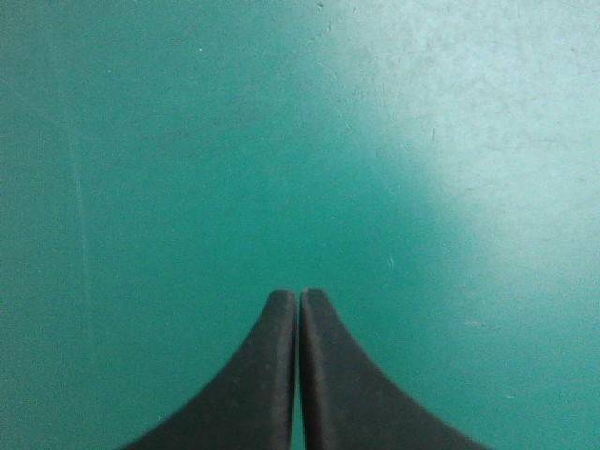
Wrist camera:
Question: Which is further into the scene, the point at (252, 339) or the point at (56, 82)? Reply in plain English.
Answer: The farther one is the point at (56, 82).

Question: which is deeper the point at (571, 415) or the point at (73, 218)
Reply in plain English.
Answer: That would be the point at (73, 218).

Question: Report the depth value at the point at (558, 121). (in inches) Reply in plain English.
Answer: Roughly 8.4 inches from the viewpoint.

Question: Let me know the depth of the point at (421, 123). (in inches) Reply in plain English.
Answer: Roughly 8.7 inches from the viewpoint.

